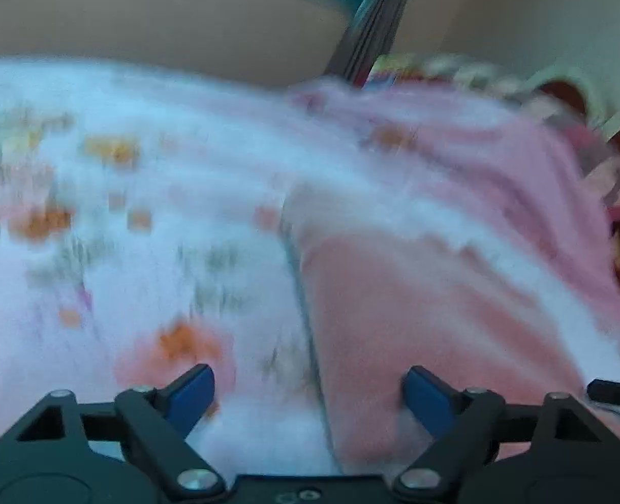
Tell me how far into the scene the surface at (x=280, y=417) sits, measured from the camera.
14.8 centimeters
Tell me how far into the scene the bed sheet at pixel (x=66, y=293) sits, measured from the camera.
15.8 centimeters
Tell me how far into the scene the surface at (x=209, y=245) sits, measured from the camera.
23.9 centimeters
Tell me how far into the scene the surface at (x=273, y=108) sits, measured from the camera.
73.2 centimeters
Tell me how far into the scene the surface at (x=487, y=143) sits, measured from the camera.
58.0 centimeters
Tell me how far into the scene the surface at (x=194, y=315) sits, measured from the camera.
18.1 centimeters
